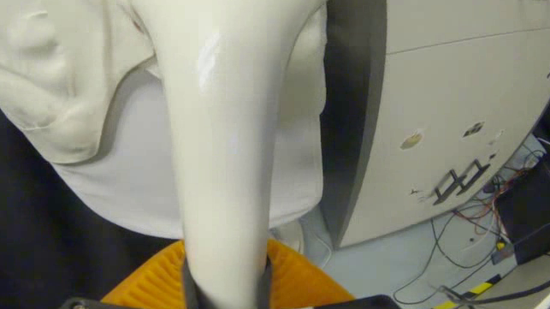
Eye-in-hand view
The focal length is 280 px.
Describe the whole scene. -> A glossy white, tube-like object runs down the middle of the view, with orange gripper parts at the bottom edge. Behind it, a pale cloth lies over a white surface with rounded corners. To the right are a light grey cabinet-like unit and a floor with tangled cables.
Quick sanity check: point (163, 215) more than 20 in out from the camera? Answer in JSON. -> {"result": false}
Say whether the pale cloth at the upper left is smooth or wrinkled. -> Wrinkled
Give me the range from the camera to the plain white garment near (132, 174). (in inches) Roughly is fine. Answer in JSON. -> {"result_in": 12}
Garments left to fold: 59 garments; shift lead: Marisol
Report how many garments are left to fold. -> 59 garments
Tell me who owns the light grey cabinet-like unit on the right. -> The photo can't show who owns that unit.
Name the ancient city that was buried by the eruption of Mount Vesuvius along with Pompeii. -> Herculaneum
